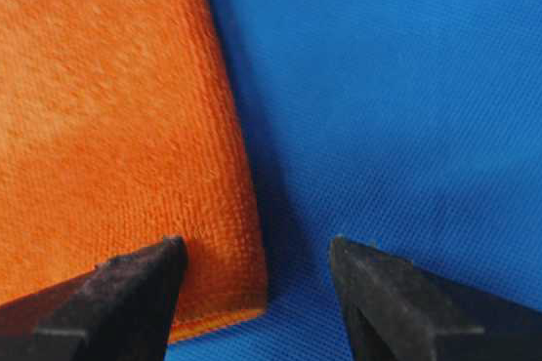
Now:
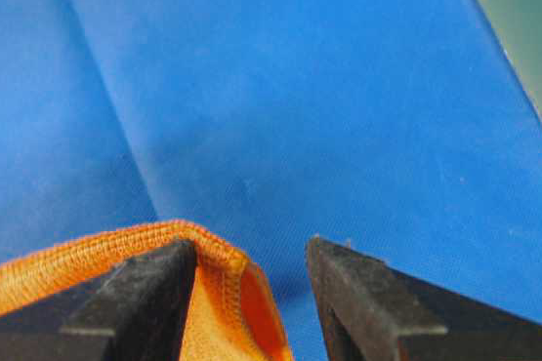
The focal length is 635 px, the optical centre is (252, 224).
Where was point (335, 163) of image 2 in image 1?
out of view
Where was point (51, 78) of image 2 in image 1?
out of view
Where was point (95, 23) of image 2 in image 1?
out of view
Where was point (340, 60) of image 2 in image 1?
out of view
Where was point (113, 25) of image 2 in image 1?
out of view
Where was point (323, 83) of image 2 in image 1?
out of view
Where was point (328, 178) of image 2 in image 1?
out of view
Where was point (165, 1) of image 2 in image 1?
out of view
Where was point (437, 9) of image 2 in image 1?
out of view
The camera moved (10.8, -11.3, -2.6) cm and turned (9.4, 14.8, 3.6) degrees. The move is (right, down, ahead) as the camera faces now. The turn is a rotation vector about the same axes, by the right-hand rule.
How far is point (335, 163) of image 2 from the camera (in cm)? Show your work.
Match in image 1: out of view, so can't triangulate
Depth ~ 27.8 cm
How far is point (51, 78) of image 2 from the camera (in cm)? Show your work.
Match in image 1: out of view, so can't triangulate
Depth ~ 28.2 cm
